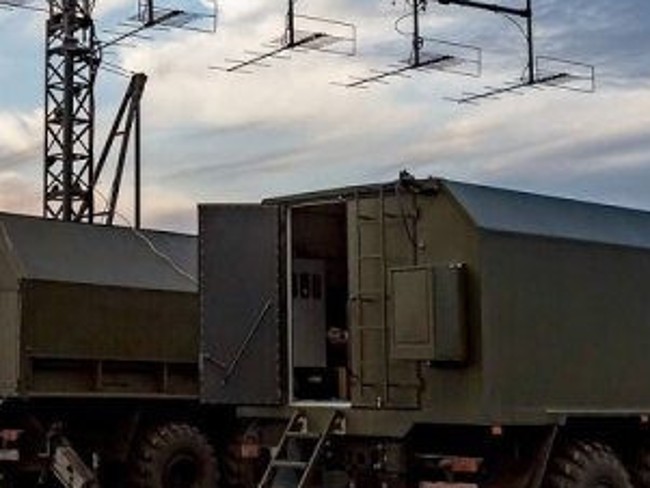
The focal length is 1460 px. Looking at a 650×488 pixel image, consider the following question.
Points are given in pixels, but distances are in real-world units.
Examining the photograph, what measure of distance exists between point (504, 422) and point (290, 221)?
129 inches

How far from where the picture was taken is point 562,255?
1535cm

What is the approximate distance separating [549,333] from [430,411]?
1465 millimetres

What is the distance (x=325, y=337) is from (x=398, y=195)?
7.89 feet

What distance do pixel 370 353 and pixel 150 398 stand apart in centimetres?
527

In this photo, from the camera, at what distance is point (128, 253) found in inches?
798

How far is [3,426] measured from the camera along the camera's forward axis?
1834cm

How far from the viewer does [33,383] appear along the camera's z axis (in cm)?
1830

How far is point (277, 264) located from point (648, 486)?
4307mm

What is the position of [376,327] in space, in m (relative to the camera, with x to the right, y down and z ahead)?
(0.49, 0.83, 15.09)

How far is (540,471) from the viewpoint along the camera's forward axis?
14564 millimetres

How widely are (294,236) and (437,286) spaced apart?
2.60 metres

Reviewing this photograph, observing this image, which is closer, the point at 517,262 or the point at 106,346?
the point at 517,262

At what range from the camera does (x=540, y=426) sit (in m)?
14.7

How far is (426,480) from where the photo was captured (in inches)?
574

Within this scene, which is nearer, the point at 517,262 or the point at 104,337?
the point at 517,262

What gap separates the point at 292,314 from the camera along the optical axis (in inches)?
640

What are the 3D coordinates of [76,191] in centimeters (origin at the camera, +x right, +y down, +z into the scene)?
(-474, -99, 2778)

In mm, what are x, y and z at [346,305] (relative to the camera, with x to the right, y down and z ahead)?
(214, 679, 16522)

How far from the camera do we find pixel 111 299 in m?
19.4

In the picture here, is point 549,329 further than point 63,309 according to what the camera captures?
No
